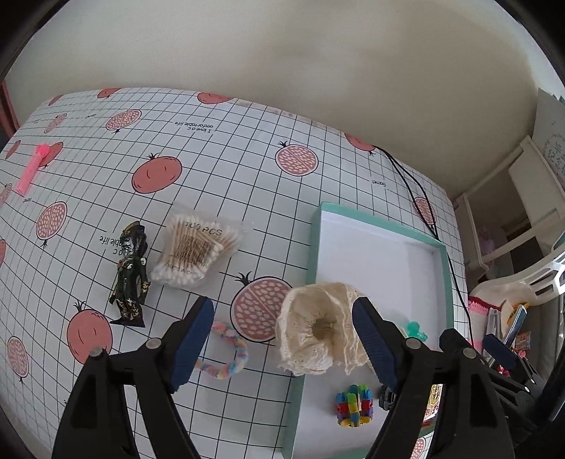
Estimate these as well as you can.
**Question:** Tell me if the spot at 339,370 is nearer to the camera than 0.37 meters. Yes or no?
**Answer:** Yes.

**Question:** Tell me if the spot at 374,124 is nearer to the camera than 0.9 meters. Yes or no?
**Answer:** Yes.

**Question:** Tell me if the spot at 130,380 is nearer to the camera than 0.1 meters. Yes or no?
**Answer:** Yes.

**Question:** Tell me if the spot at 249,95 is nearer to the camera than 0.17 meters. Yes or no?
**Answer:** No.

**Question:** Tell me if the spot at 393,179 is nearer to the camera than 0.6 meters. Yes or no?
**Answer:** Yes.

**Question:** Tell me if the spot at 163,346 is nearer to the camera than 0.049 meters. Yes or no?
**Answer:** No.

